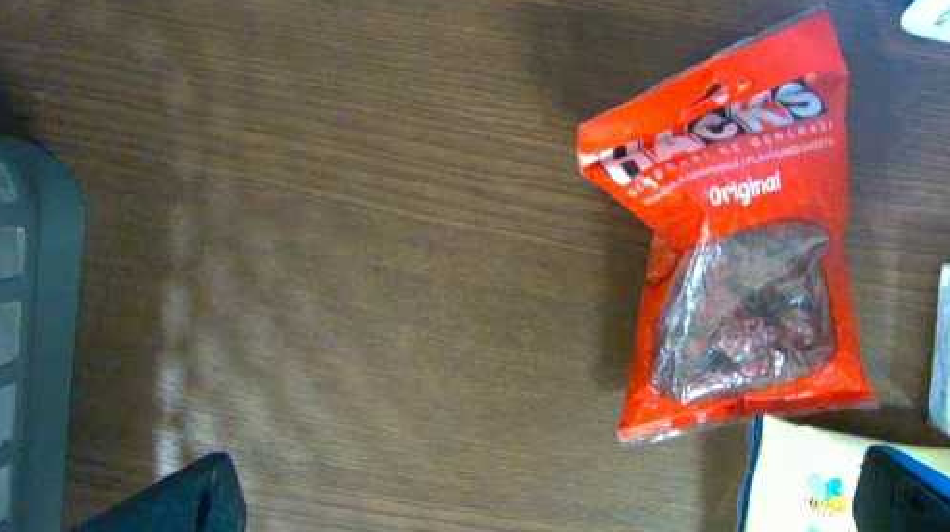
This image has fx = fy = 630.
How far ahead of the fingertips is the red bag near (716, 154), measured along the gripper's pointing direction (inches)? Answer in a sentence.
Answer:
The axial distance from the jaws to the red bag near (716, 154) is 5.8 in.
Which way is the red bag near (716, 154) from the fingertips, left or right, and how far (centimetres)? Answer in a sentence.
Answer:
The arm's lateral step to align the jaws with the red bag near (716, 154) is 5.9 cm to the right.
